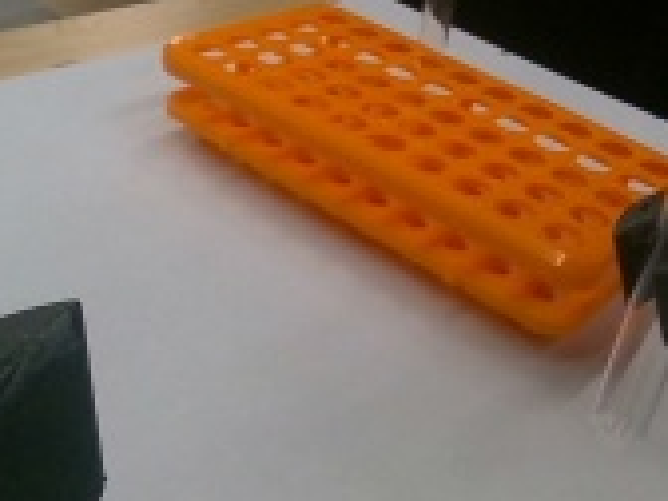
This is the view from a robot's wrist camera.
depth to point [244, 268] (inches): 15
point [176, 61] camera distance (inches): 17
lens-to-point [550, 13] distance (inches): 50
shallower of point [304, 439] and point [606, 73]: point [304, 439]
